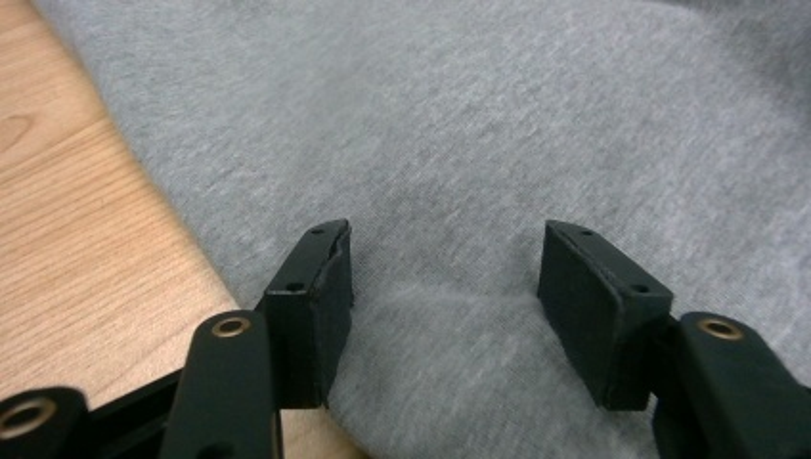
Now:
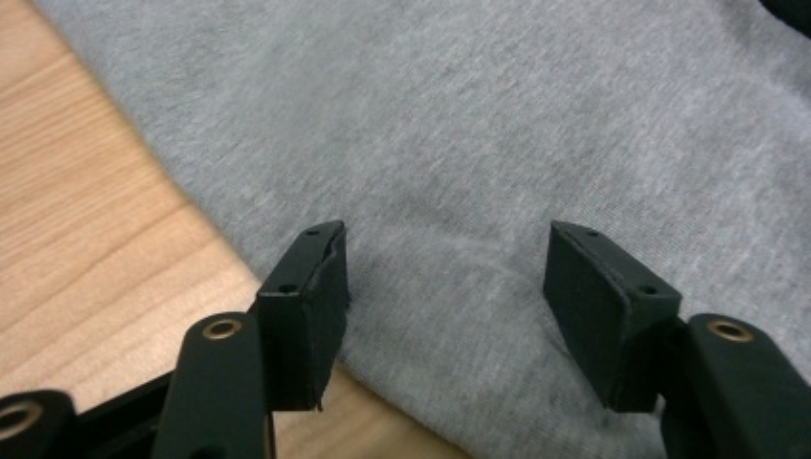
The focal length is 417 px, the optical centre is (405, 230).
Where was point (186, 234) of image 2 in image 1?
hidden
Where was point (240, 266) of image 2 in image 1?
hidden
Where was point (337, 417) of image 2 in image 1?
out of view
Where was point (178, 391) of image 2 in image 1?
on the gripper
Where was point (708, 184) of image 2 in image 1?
out of view
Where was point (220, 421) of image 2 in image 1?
on the gripper
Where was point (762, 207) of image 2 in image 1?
out of view
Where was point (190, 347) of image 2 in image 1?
on the gripper
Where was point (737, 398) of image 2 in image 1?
on the gripper
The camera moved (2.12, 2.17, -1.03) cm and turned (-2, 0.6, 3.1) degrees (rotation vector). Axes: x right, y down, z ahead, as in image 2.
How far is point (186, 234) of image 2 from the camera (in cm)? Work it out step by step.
Same point in image 1: hidden, so can't triangulate
Estimated depth ≈ 11.8 cm
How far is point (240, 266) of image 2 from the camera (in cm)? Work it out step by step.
Same point in image 1: hidden, so can't triangulate
Estimated depth ≈ 10.9 cm
